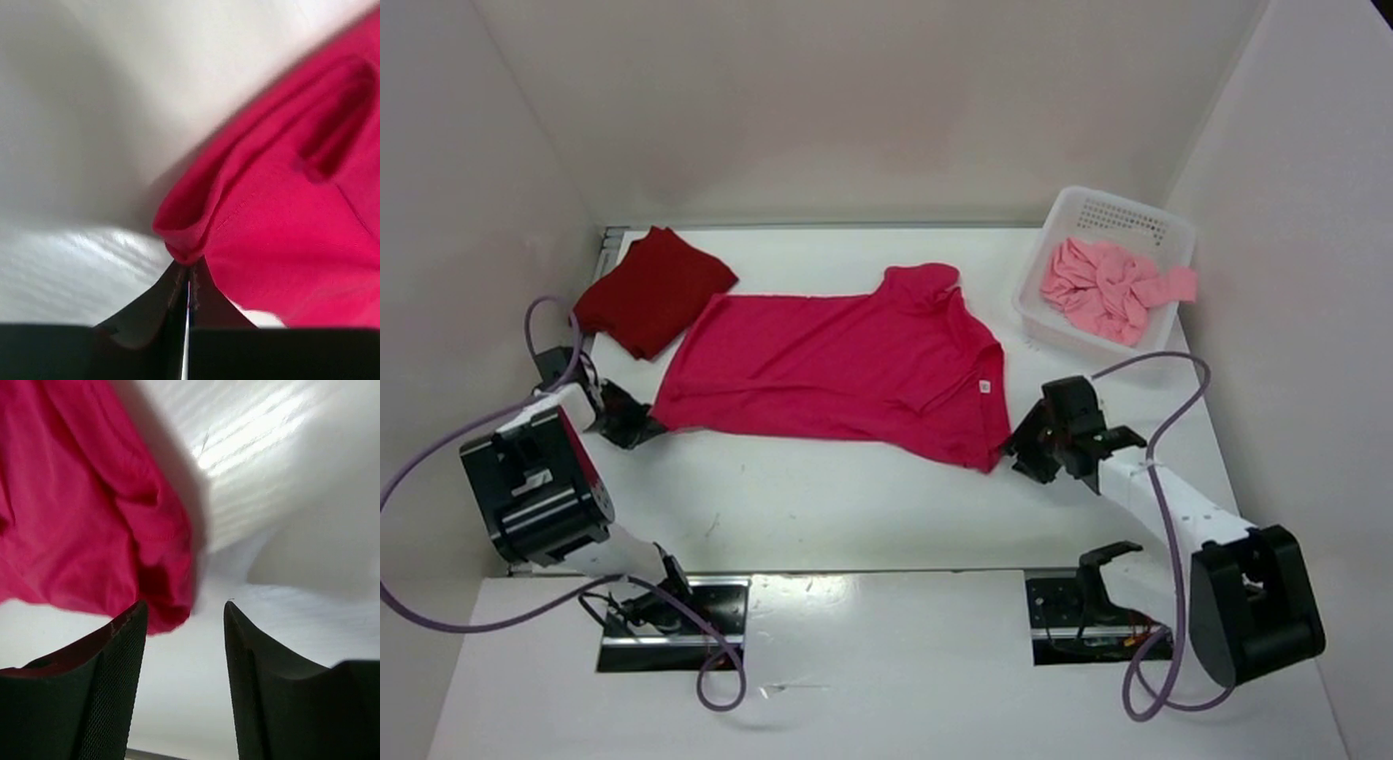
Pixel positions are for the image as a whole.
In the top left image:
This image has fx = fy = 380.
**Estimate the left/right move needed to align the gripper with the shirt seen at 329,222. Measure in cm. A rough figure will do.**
My estimate is 7 centimeters right.

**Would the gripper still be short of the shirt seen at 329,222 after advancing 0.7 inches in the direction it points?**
yes

